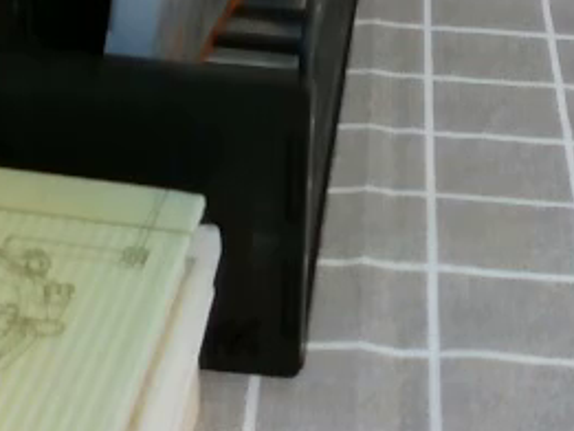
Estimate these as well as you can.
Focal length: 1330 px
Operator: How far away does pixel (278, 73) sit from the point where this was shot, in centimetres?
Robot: 31.0
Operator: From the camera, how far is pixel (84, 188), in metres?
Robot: 0.316
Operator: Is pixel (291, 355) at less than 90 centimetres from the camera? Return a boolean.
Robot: True
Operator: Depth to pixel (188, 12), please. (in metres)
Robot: 0.408
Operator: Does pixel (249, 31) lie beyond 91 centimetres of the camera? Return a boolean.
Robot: False
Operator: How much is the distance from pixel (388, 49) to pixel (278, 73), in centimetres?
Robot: 21.1
